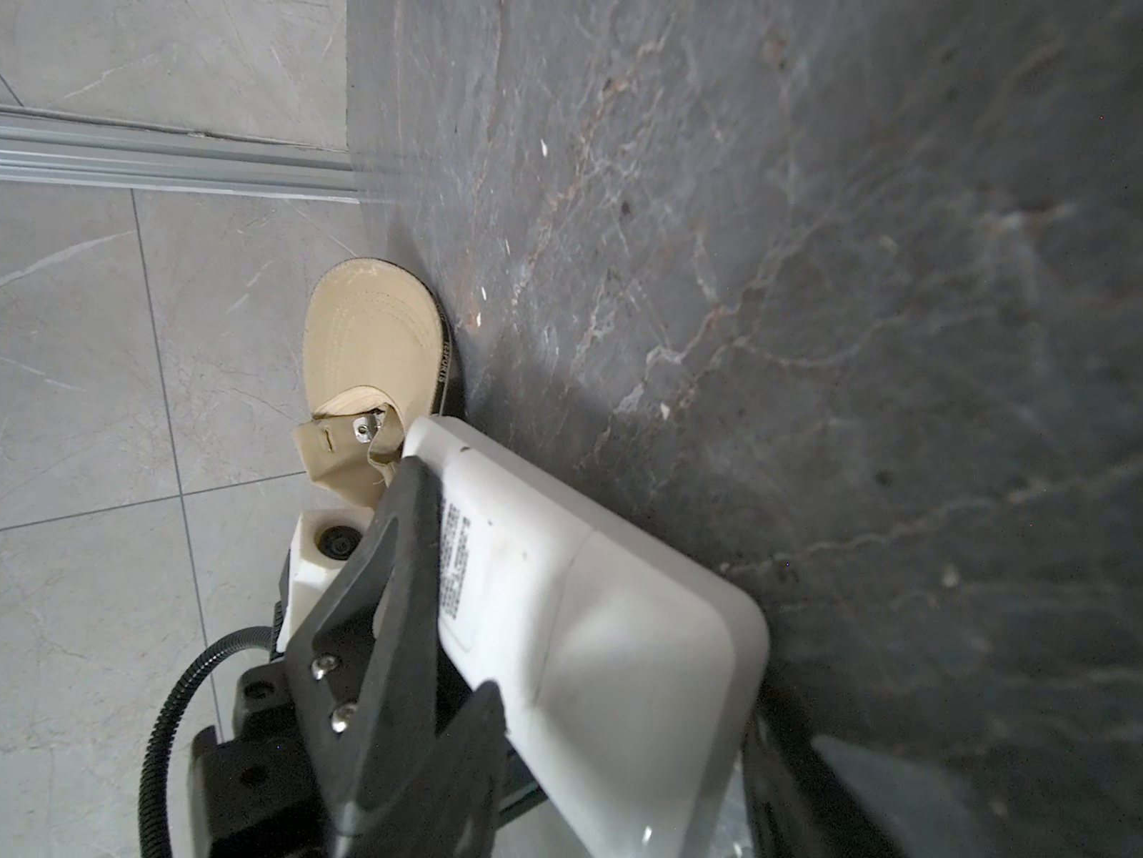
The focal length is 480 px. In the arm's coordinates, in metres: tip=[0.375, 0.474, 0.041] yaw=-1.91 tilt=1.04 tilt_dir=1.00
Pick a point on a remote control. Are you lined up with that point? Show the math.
Remote control: at (584, 631)
Spot straight below the gripper: (618, 704)
Error right in the image ≈ -0.005 m
Error up in the image ≈ 0.014 m
Image right, in the arm's axes = (cos(yaw), sin(yaw)) = (cos(-1.91), sin(-1.91)) = (-0.333, -0.943)
Image up, in the arm's axes = (-sin(yaw), cos(yaw)) = (0.943, -0.333)
Move = error right · image right + error up · image up = -0.005 · (-0.333, -0.943) + 0.014 · (0.943, -0.333) = (0.015, 0.000) m
New position = tip + move = (0.375, 0.474) + (0.015, 0.000) = (0.390, 0.474) m
Length of the move = √(0.015² + 0.000²) = 0.015 m
Lined up (within 0.02 m)? 0.015 < 0.02, so yes
